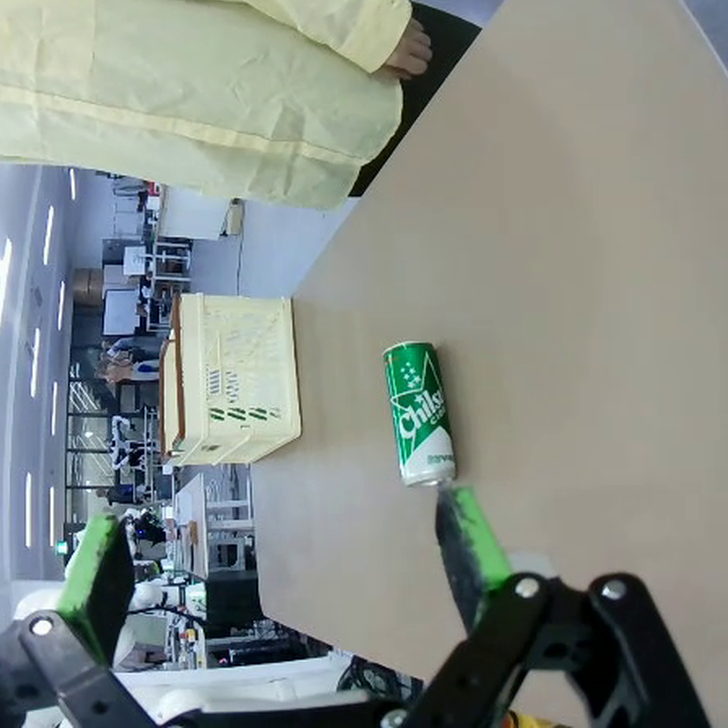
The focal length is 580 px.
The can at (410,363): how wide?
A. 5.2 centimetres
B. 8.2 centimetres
A
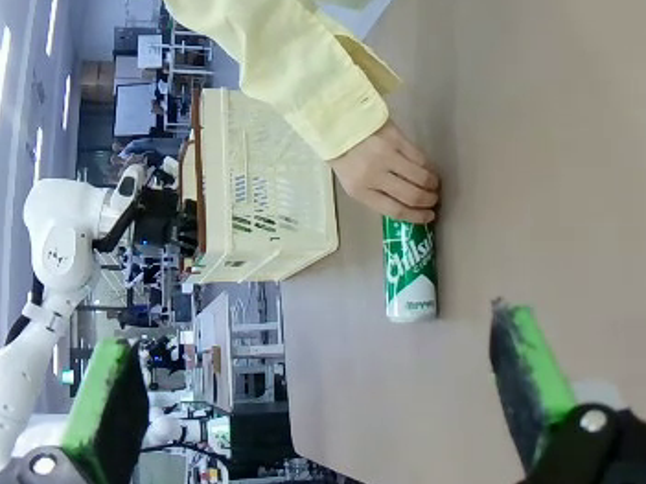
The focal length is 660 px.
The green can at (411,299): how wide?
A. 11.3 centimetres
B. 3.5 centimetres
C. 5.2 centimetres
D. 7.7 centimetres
C
